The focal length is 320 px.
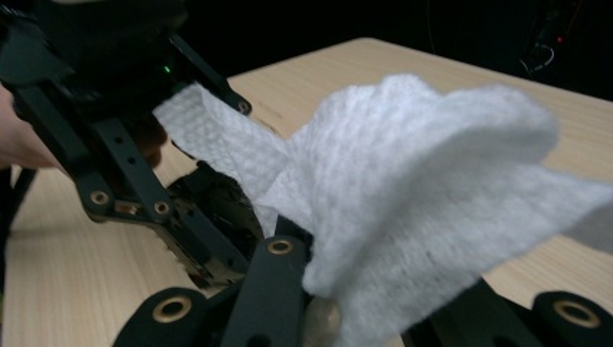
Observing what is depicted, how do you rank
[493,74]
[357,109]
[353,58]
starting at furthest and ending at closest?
1. [353,58]
2. [493,74]
3. [357,109]

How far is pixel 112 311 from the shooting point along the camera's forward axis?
20.7cm

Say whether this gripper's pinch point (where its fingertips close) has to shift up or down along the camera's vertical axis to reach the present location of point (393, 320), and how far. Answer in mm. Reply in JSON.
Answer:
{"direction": "down", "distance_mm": 22}

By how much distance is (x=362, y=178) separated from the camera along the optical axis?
0.06 meters

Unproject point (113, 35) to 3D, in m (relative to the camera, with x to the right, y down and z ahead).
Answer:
(-0.072, -0.052, 0.117)

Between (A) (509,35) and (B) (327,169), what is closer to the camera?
(B) (327,169)

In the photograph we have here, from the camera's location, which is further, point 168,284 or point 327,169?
point 168,284

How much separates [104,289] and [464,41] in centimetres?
171.7

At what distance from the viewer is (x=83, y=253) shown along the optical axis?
0.25 metres

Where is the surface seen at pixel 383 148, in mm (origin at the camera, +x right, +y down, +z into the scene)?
(15, -5, 61)

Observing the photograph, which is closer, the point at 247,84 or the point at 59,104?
the point at 59,104

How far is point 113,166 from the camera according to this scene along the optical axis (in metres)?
0.13

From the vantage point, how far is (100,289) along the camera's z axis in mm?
221

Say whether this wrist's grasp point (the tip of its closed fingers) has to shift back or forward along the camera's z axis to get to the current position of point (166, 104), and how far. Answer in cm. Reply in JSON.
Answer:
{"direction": "forward", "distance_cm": 3.8}

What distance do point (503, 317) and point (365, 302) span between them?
0.97 inches

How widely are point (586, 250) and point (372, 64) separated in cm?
39.7

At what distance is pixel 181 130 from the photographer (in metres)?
0.15

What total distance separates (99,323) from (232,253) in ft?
0.45

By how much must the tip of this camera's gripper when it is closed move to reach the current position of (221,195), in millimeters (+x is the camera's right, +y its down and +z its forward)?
(-54, 6, 58)

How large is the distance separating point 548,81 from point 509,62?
0.678 feet

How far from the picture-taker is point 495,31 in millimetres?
1426

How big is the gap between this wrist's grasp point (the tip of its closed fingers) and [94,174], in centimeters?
9.2

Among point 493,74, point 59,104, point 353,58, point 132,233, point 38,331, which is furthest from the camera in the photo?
point 353,58

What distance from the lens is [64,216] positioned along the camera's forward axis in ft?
0.93

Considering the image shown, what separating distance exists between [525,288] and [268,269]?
0.671 feet

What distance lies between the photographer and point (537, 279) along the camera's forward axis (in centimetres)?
20.3

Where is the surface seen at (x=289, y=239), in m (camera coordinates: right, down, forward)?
(-0.004, 0.017, 0.079)
